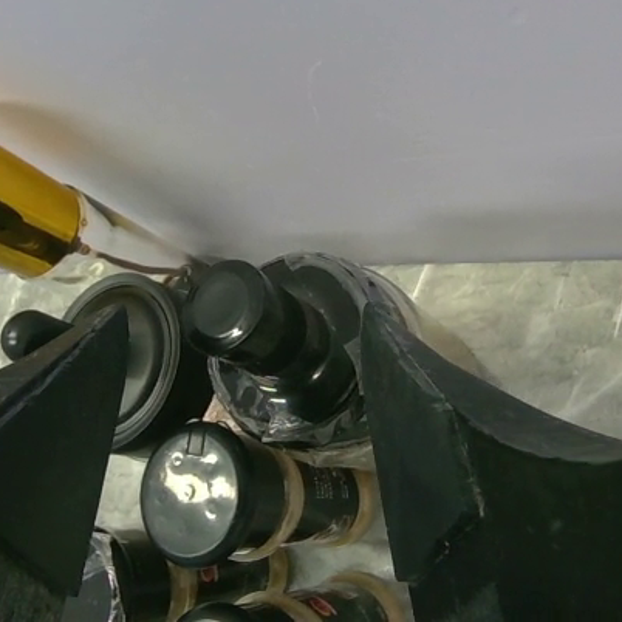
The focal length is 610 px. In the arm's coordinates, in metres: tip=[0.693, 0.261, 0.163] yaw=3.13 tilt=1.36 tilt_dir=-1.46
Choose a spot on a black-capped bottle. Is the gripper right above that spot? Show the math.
Black-capped bottle: pixel (222, 494)
Spot straight below the gripper: (240, 323)
Gap right in the image ~ -0.029 m
Gap up in the image ~ -0.036 m
Image right, in the arm's axes = (cos(yaw), sin(yaw)) = (cos(3.13), sin(3.13)) = (-1.000, 0.012)
Image up, in the arm's axes = (-sin(yaw), cos(yaw)) = (-0.012, -1.000)
Move = gap right * image right + gap up * image up = -0.029 * (-1.000, 0.012) + (-0.036) * (-0.012, -1.000) = (0.029, 0.036) m
Goal = tip + move = (0.693, 0.261) + (0.029, 0.036) = (0.722, 0.297) m
Distance to move = sqrt(0.029**2 + 0.036**2) = 0.046 m
Lined up (within 0.02 m)? 0.046 >= 0.02, so no
